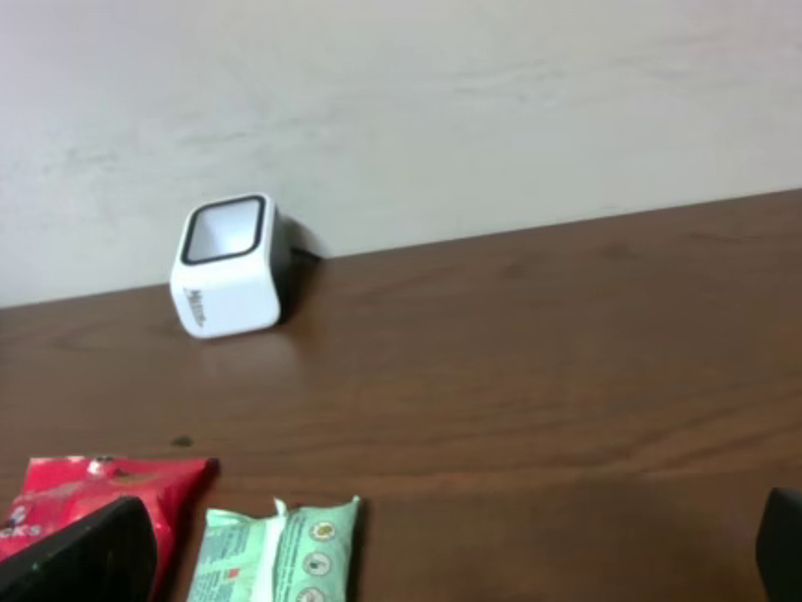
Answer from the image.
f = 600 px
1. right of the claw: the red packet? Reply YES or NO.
NO
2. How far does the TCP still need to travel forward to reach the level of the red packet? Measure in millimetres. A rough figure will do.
around 205 millimeters
